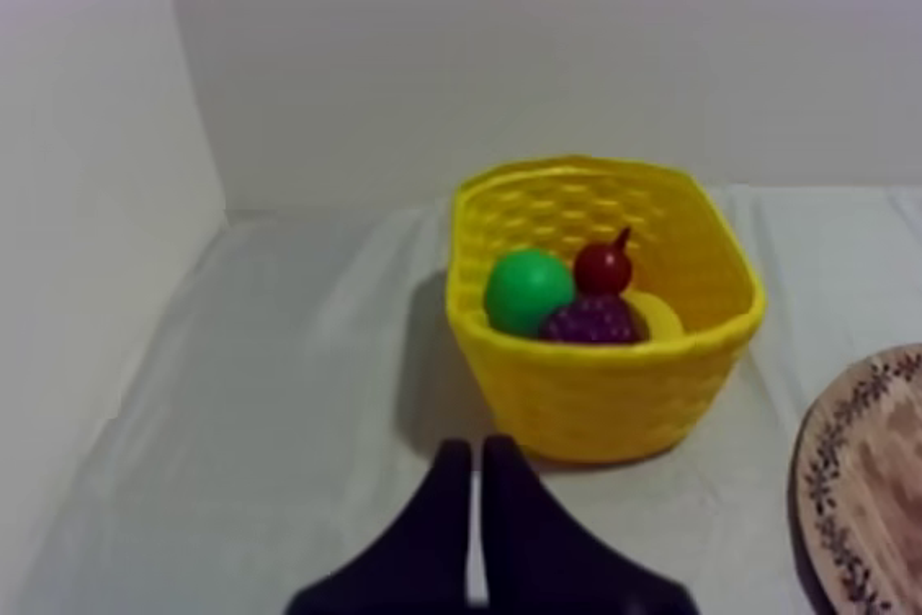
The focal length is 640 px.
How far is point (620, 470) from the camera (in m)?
0.379
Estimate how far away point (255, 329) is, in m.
0.558
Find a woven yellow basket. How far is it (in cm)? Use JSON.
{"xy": [599, 409], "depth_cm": 33.5}
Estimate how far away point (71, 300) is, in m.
0.453
